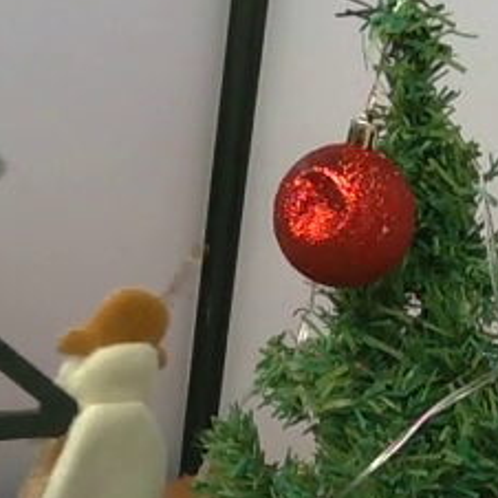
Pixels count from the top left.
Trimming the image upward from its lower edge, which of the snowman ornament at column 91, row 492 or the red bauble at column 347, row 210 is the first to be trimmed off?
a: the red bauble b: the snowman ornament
b

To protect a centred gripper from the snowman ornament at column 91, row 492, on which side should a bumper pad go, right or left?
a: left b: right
a

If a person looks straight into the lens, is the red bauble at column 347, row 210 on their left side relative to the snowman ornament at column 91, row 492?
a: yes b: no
a

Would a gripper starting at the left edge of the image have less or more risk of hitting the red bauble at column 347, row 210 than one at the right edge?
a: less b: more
a

